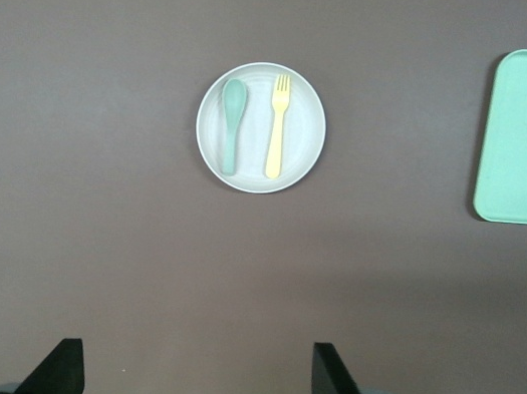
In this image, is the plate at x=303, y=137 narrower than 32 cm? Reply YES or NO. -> YES
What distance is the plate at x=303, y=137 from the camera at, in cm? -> around 62.1 cm
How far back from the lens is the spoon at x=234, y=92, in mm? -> around 603 mm
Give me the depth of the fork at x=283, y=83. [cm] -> around 60.7 cm
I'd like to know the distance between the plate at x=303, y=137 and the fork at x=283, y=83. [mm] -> around 90 mm
